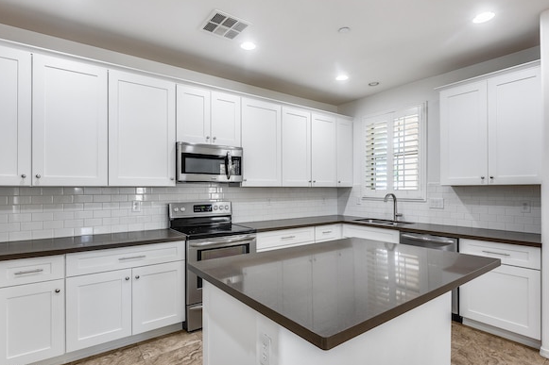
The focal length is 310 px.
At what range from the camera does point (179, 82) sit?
313 centimetres

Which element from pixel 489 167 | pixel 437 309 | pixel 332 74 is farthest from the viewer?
pixel 332 74

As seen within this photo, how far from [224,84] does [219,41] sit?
3.31 feet

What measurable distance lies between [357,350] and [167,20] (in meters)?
2.69

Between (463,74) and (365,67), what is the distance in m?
1.14

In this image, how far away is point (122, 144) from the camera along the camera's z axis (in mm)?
2801

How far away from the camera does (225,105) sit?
343 cm

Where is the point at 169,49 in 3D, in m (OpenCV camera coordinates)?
(-1.03, -1.31, 3.06)

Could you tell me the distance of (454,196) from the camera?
3.57 metres

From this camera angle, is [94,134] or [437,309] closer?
[437,309]

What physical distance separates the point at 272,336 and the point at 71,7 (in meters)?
2.72

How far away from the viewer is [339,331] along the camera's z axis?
899mm

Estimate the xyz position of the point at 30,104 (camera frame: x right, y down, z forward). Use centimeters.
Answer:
(-189, -61, 240)

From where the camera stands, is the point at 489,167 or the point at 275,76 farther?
the point at 275,76

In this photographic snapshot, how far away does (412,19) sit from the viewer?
2515 millimetres

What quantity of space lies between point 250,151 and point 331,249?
1.90m

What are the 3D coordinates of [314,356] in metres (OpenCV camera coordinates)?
(0.15, 0.65, 1.14)

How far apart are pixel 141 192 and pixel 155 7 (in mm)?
1722

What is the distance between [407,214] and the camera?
4.04m

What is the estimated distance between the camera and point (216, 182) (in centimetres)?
347

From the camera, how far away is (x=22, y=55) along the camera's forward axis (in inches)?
93.3

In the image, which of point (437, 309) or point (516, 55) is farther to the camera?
point (516, 55)

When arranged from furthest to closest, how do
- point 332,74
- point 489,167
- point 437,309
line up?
1. point 332,74
2. point 489,167
3. point 437,309
